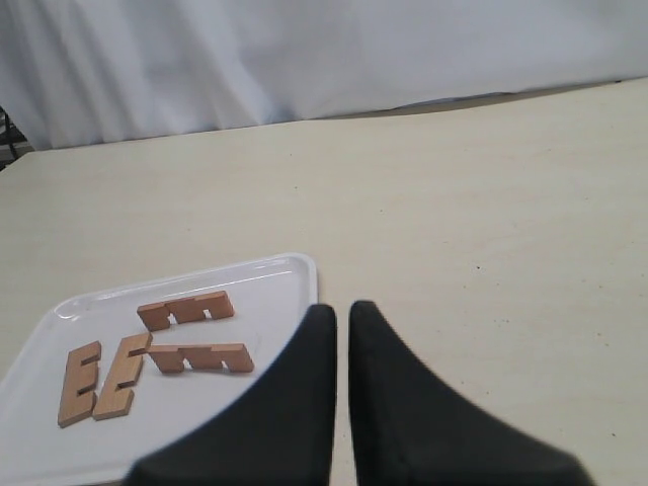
Need depth of the sticks at <199, 356> from the camera. Report lengths in meters.
about 0.357 m

Which is closer: the surface at <447, 72>, the surface at <185, 403>?
the surface at <185, 403>

What's the as-the-crow-flies distance from the sticks at <199, 356> to the surface at <129, 41>? Report lengths in meters.
about 0.528 m

What is the depth value of the surface at <168, 273>? Report lengths in meters.
about 0.477 m

What depth would a depth sensor at the camera report for the surface at <129, 41>? Report lengths in meters.
about 0.707 m

i need the depth for the surface at <460, 367>
Report lengths in meters.
about 0.326 m

